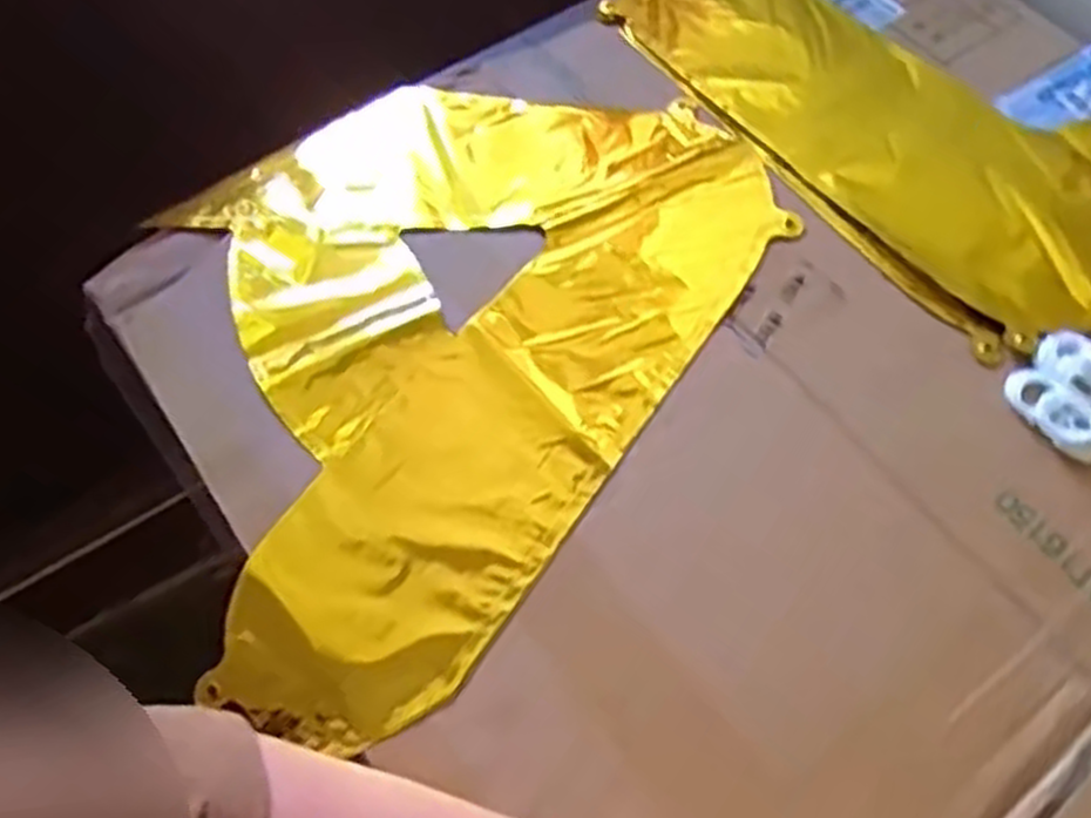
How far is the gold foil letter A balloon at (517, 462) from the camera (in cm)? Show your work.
Opposite edges: (398, 88), (398, 731)
True span ≈ 32.2 cm
Span in pixels = 731 - 88 = 643 px
Focal length ≈ 920 px
Distance = focal length * true span / span in pixels = 920 * 32.2 / 643 = 46.1 cm
